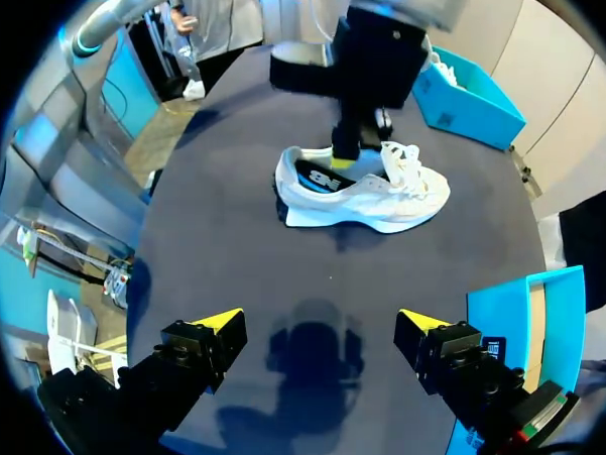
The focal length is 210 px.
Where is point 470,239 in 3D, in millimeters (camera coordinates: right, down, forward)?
(316, 20, 311)

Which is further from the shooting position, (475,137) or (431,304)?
(475,137)

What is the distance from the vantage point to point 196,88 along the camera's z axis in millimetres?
1769

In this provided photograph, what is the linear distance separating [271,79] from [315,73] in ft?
0.13

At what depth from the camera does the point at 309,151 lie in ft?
0.95

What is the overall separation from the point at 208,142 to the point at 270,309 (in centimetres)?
39.5

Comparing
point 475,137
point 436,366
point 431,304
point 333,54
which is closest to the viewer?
point 436,366

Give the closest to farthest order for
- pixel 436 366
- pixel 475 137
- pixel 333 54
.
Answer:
pixel 436 366
pixel 333 54
pixel 475 137

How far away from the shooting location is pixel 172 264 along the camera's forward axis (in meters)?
0.33

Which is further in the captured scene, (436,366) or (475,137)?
(475,137)

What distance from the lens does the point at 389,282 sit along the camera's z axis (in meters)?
0.30

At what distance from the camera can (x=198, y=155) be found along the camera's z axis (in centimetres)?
42.7

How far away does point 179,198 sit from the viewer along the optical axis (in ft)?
1.26

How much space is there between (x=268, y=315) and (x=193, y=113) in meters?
2.23

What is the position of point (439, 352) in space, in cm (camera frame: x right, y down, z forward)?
(5.4, 5.0, 6.1)

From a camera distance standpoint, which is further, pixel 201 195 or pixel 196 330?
pixel 201 195

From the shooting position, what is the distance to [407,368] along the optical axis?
0.791 feet

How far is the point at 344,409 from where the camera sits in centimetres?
22.6

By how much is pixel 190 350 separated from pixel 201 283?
291 millimetres

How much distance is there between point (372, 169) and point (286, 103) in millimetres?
333

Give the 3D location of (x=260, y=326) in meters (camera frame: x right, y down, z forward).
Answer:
(-0.065, 0.145, 0.286)

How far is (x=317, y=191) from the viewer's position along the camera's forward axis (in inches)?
10.70

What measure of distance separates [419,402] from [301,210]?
368 millimetres
